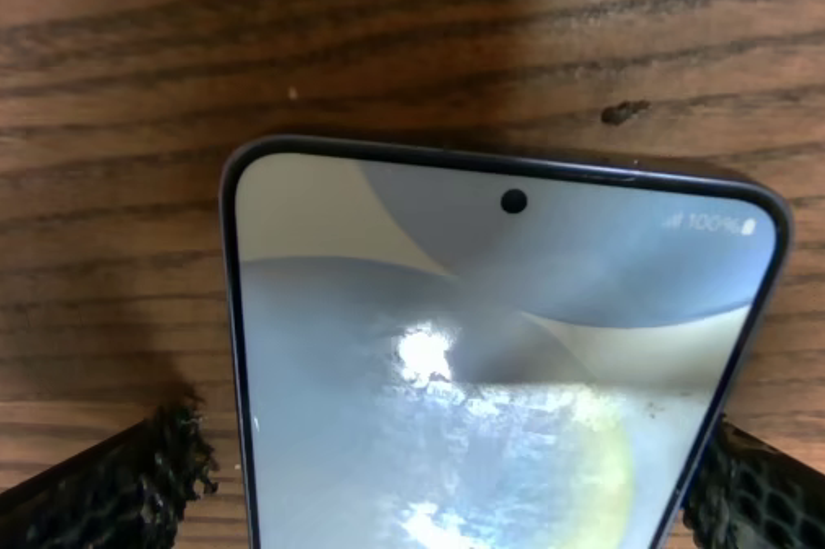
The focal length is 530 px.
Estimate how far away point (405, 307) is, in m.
0.078
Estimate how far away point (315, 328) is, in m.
0.080
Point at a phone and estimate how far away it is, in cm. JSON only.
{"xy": [496, 305], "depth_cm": 7.8}
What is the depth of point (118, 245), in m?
0.079
